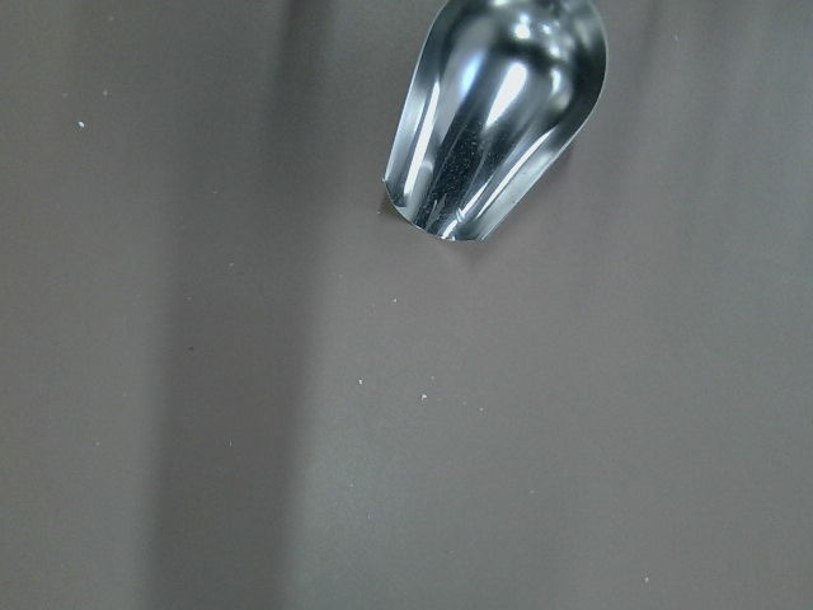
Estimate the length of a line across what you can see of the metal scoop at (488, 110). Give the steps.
Real size ≈ 9.4 cm
Edges: (410, 86), (575, 137)
Size in the image = √((575 − 410)² + (137 − 86)²) = 173 px
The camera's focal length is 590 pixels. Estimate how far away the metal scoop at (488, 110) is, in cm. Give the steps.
Depth = focal length × real size / size in the image = 590 × 9.4 / 173 = 32.1 cm
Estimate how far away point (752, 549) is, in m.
0.381
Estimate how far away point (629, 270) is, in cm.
35.9
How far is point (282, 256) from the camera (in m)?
0.356
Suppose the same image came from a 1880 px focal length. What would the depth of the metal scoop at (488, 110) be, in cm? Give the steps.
Depth = focal length × real size / size in the image = 1880 × 9.4 / 173 = 102.2 cm
